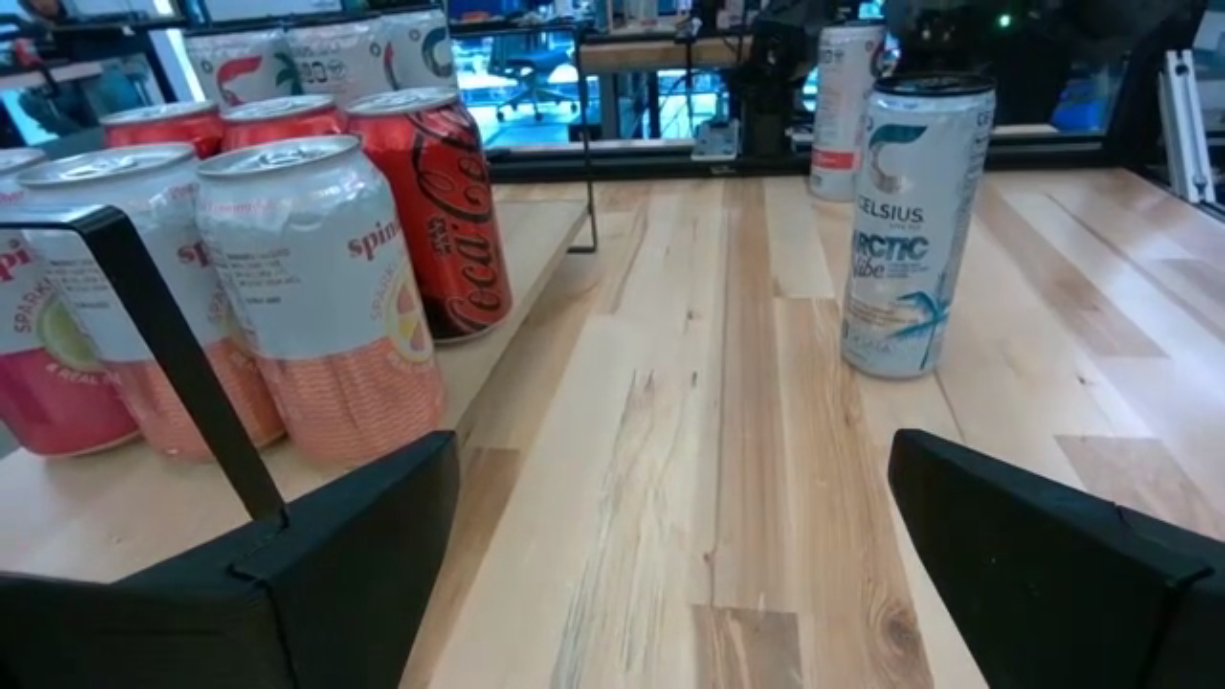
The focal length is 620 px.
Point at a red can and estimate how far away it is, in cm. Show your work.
Pixel: (177, 123)
Opposite edges: (104, 130), (222, 130)
Size in the image = 222 − 104 = 118 px
Real size ≈ 5.3 cm
Distance = focal length × real size / size in the image = 620 × 5.3 / 118 = 27.8 cm
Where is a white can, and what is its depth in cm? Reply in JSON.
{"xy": [423, 58], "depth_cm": 38.7}
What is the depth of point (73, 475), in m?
0.275
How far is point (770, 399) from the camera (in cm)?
36.8
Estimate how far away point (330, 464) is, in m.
0.266
